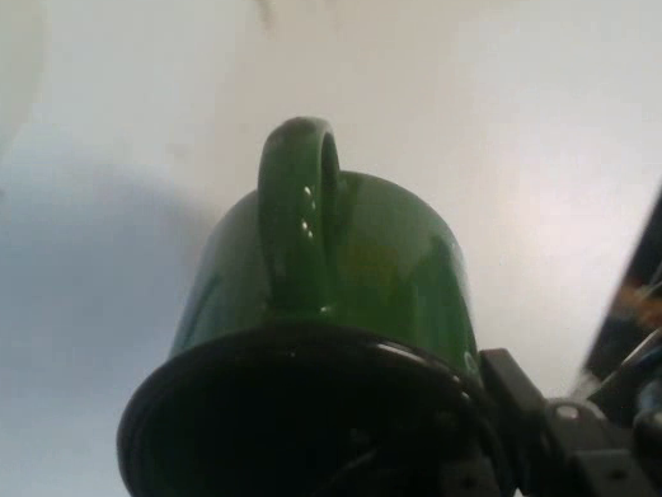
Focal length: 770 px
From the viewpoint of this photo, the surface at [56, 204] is 360 mm away.
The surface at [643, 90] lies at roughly 384 mm from the camera.
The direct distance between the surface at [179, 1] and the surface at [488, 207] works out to 176 mm.
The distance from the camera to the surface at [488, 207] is 378 mm.
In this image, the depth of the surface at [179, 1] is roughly 364 mm.
